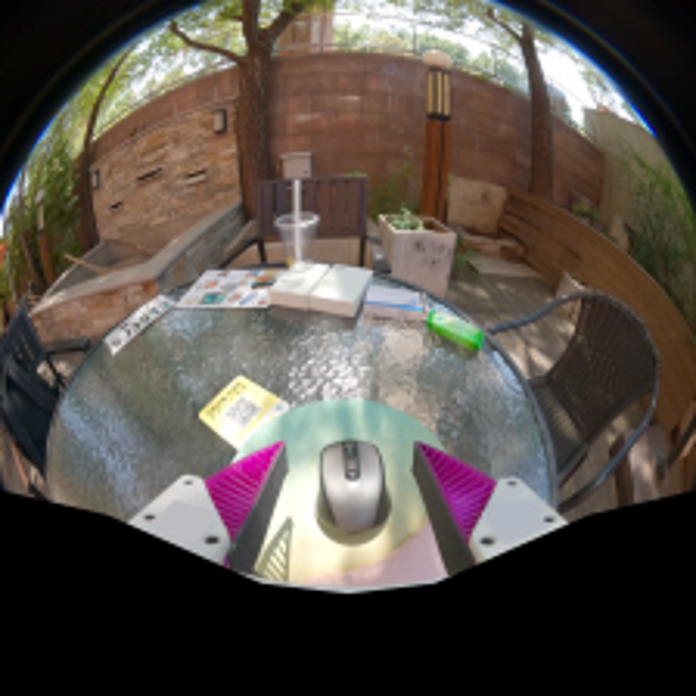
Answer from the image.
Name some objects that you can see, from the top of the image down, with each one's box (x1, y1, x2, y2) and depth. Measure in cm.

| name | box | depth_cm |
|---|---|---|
| clear plastic cup | [273, 211, 320, 267] | 49.0 |
| white planter box | [379, 214, 457, 298] | 161.2 |
| white book | [311, 264, 373, 317] | 44.3 |
| white book | [267, 264, 329, 311] | 44.0 |
| colorful paper sheet | [177, 270, 283, 308] | 50.7 |
| white book | [364, 286, 426, 320] | 44.2 |
| green pack | [426, 311, 485, 351] | 38.1 |
| yellow QR code card | [199, 376, 289, 447] | 30.0 |
| pastel mouse pad | [236, 401, 447, 587] | 17.7 |
| silver computer mouse | [317, 441, 388, 534] | 18.7 |

